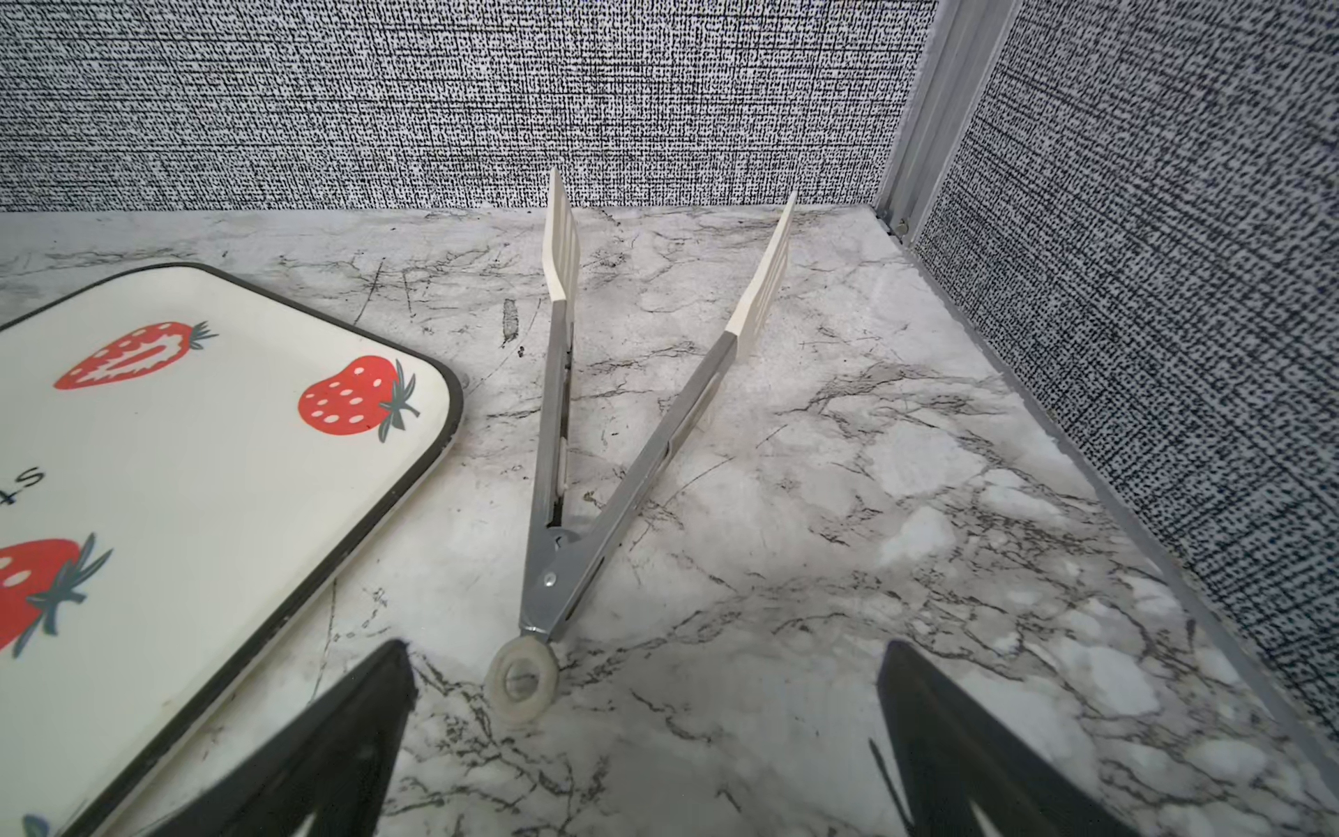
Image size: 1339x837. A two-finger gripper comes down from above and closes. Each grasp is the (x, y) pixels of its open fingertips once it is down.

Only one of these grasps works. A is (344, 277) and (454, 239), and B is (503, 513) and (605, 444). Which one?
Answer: B

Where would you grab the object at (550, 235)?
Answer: [[520, 392], [607, 391]]

